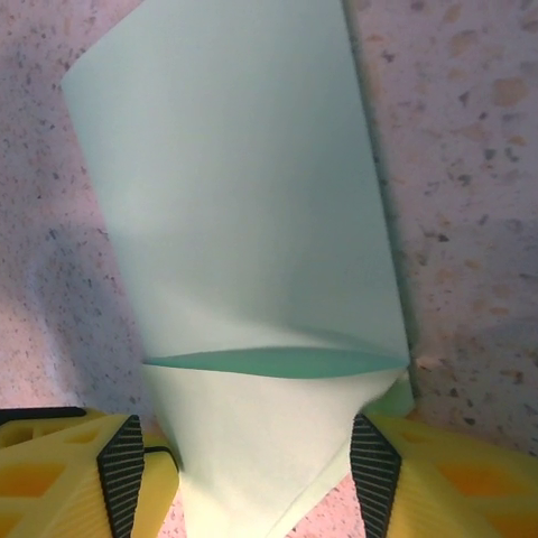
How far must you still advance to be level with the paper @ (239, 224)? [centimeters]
3.4

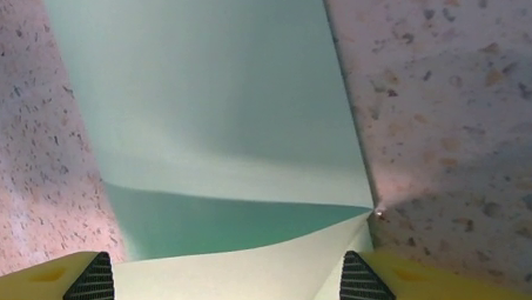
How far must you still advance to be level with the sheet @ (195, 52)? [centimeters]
3.9

